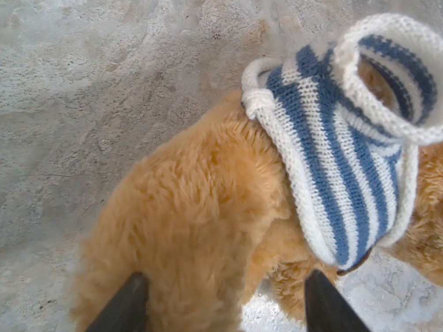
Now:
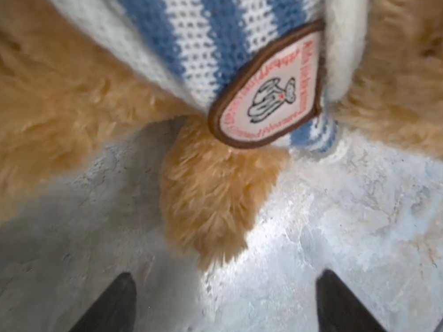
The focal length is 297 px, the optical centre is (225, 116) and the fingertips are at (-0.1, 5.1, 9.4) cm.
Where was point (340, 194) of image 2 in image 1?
[366, 277]
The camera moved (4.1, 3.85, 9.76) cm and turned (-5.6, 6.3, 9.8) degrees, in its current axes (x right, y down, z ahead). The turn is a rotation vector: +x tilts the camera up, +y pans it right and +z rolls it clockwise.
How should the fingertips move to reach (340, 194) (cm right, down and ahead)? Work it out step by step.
Same point in image 1: (366, 277)
Lens distortion: small, but non-square pixels can throw off triangulation
Depth by eye ≈ 17.4 cm
Right of the camera ≈ 6.7 cm
Down from the camera ≈ 4.3 cm
Offset = (right, down, depth) - fingertips = (6.7, 4.3, 17.4) - (-0.1, 5.1, 9.4) = (6.8, -0.8, 8.0) cm
Between the fingers? no
